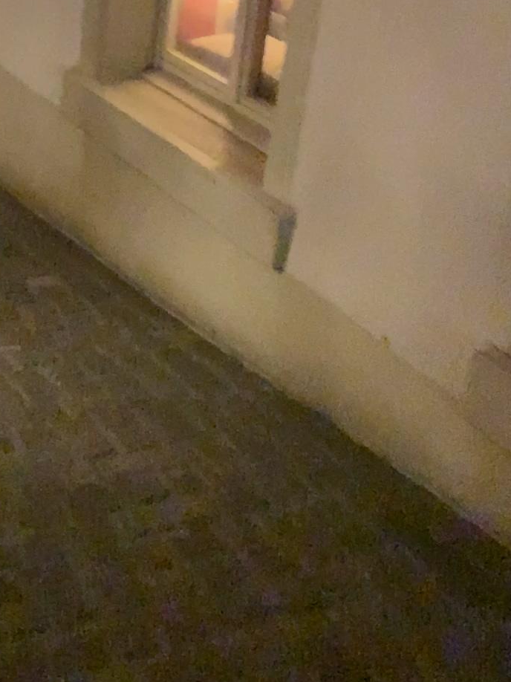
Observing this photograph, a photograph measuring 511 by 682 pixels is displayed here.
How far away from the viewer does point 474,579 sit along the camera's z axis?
2249 mm

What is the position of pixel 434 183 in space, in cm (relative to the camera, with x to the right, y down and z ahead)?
(36, -32, 242)

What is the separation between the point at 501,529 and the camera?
238 cm

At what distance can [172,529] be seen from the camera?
92.2 inches

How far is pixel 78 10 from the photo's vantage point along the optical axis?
370cm

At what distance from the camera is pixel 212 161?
308 centimetres

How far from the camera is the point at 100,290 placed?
3530 mm

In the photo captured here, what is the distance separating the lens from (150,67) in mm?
3755

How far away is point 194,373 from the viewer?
303cm

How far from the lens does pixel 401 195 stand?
2.51 m

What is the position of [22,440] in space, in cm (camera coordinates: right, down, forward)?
(-52, 22, 264)

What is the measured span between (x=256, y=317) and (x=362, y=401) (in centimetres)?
44

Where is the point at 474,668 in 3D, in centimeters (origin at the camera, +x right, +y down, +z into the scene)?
(35, 53, 201)
